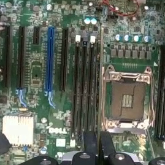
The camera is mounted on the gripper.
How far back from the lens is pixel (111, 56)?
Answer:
Looks like 352 mm.
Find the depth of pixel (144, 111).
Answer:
366 mm from the camera.
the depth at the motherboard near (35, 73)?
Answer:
Roughly 352 mm.
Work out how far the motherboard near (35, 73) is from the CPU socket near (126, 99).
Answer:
I'd say 140 mm.
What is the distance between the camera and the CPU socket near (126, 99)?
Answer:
Roughly 362 mm from the viewpoint.
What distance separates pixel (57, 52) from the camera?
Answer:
Its depth is about 349 mm.
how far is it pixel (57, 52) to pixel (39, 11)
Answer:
Roughly 65 mm.
